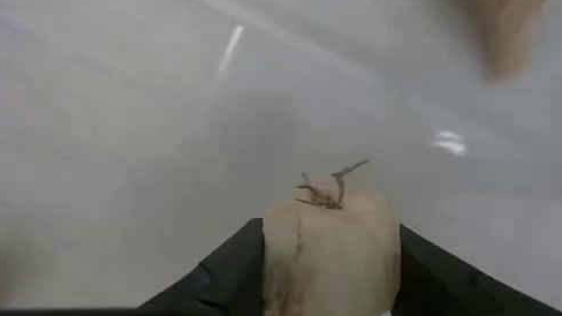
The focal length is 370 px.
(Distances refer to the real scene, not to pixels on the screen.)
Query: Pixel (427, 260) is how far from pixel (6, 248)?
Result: Approximately 140 mm.
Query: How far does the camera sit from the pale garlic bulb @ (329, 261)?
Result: Somewhere near 82 mm.
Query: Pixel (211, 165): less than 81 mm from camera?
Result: nope
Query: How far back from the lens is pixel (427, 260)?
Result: Pixel (427, 260) sits about 76 mm away.
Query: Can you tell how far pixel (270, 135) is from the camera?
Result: 137 mm.
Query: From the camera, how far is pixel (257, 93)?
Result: Pixel (257, 93) sits about 135 mm away.
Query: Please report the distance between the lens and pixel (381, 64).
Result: About 138 mm from the camera.
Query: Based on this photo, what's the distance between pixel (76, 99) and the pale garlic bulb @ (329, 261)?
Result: approx 104 mm
